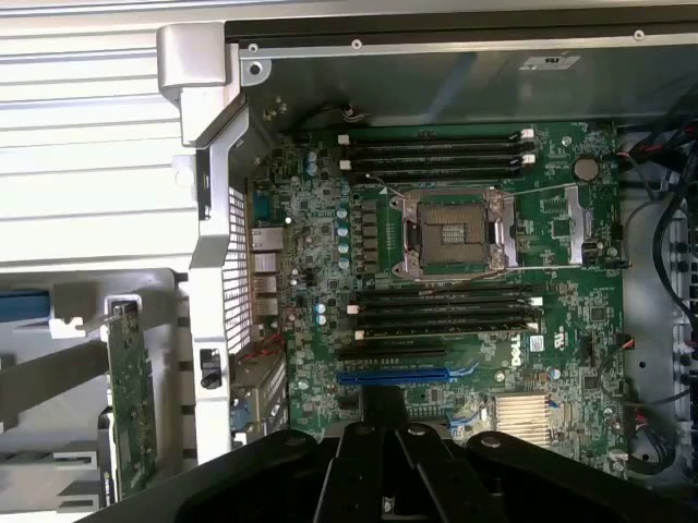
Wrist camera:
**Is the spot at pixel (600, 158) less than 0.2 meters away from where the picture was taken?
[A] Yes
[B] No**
[B] No

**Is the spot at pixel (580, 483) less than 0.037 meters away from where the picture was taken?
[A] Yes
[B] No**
[B] No

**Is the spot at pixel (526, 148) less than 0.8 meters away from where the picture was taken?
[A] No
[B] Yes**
[B] Yes

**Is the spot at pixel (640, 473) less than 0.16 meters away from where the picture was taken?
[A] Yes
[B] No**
[B] No

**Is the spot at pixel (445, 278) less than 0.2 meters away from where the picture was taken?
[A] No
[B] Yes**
[A] No

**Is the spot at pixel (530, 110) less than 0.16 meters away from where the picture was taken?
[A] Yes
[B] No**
[B] No

